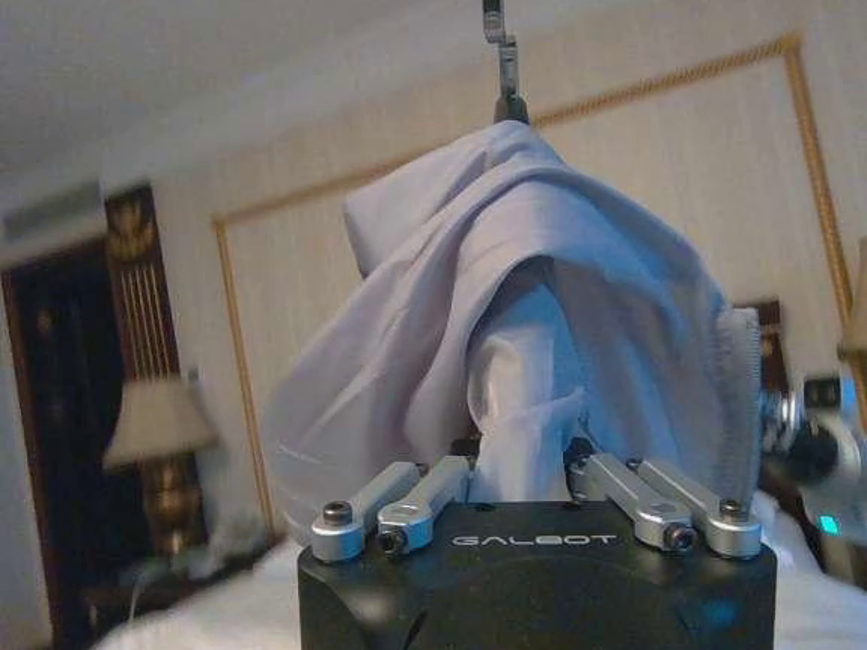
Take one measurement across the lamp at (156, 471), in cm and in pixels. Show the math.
Actual size ≈ 63.7 cm
Opposite edges: (150, 527), (168, 376)
Size in pixels = sqrt((168 - 150)^2 + (527 - 376)^2) = 152 px
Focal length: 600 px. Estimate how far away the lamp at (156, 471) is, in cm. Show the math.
Depth = focal length * actual size / size in pixels = 600 * 63.7 / 152 = 251.4 cm
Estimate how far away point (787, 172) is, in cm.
186.2
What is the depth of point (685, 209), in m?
1.971
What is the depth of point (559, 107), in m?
2.117
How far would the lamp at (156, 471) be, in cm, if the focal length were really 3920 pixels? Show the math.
Depth = focal length * actual size / size in pixels = 3920 * 63.7 / 152 = 1642.8 cm
